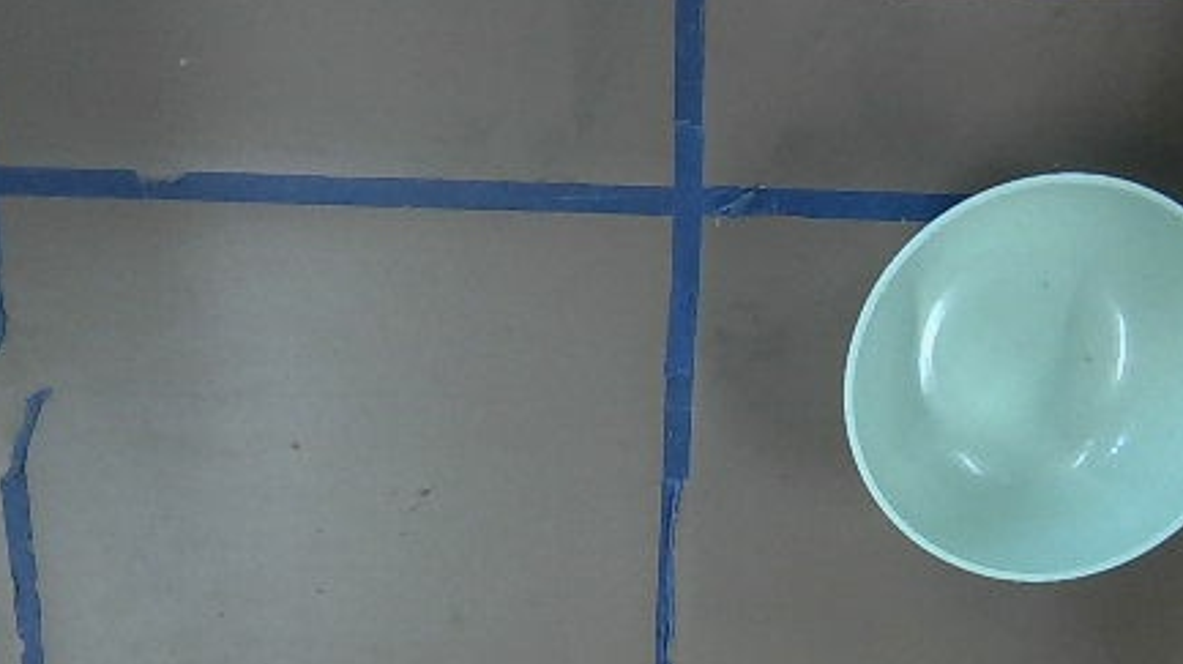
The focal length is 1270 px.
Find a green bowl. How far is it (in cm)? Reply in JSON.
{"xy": [1050, 397], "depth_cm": 46.3}
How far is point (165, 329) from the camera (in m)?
0.457
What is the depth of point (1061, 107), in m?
0.440
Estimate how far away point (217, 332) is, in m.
0.458
